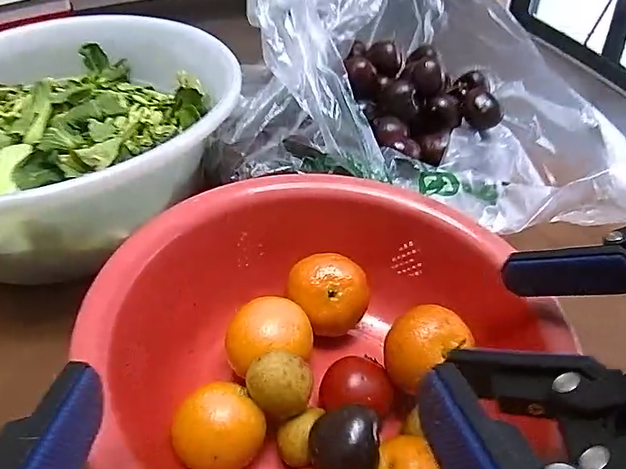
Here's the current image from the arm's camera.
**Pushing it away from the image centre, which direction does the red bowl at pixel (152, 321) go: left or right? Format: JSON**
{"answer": "left"}

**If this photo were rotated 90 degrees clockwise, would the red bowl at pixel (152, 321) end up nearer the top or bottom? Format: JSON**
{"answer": "top"}

